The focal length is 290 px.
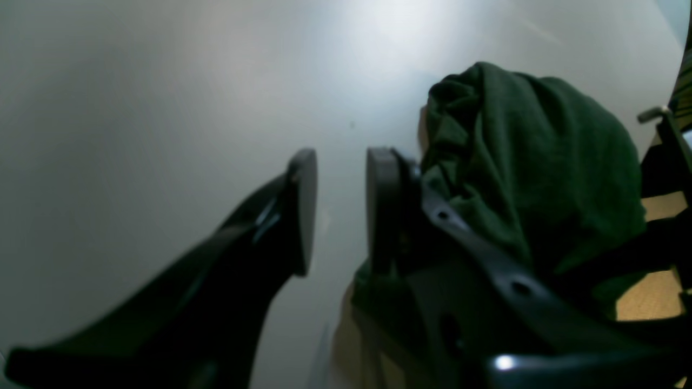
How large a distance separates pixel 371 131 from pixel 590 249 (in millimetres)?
174

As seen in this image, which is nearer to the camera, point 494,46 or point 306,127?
point 306,127

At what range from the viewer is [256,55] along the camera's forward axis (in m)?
0.204

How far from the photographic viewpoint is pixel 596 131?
215 millimetres

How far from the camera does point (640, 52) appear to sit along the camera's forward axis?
298 millimetres

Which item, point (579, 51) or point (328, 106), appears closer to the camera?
point (328, 106)

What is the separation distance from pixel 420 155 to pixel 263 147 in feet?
0.360

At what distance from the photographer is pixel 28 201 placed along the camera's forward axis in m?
0.154

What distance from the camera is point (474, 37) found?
0.253 meters

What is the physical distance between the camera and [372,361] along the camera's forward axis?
0.566 feet

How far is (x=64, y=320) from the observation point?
0.145 metres

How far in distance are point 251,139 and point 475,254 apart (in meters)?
0.162

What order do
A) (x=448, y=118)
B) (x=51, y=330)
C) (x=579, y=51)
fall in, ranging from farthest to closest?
1. (x=579, y=51)
2. (x=448, y=118)
3. (x=51, y=330)

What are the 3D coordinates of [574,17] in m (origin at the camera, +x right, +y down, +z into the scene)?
(0.222, -0.180, 0.288)

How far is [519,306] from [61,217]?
21.3 cm

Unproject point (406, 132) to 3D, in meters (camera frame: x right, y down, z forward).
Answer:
(0.040, -0.048, 0.216)

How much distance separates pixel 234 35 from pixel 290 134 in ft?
0.271

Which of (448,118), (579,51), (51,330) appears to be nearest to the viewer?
(51,330)

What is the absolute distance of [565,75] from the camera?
265 mm

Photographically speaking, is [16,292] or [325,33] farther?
[325,33]

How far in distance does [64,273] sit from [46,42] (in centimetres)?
14.2

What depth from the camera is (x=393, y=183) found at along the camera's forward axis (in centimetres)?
9.3

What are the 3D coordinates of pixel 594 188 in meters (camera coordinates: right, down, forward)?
(0.176, -0.006, 0.211)
